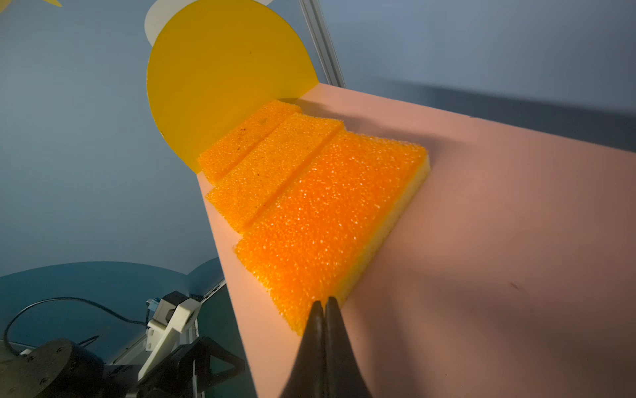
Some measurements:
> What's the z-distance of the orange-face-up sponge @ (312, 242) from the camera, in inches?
4.8
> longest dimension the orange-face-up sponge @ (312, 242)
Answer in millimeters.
113
